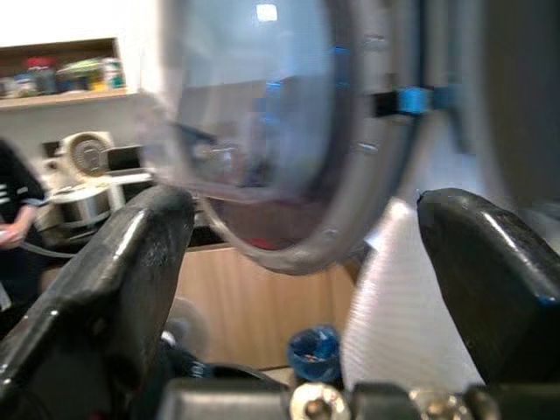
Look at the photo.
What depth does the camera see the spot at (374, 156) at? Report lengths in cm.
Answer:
27.0 cm
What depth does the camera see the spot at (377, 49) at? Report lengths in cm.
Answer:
25.0 cm
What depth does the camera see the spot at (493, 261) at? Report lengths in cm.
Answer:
6.9 cm
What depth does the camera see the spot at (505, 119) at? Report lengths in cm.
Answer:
23.3 cm
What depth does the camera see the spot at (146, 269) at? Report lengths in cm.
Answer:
6.9 cm
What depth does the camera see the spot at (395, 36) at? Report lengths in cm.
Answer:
24.6 cm
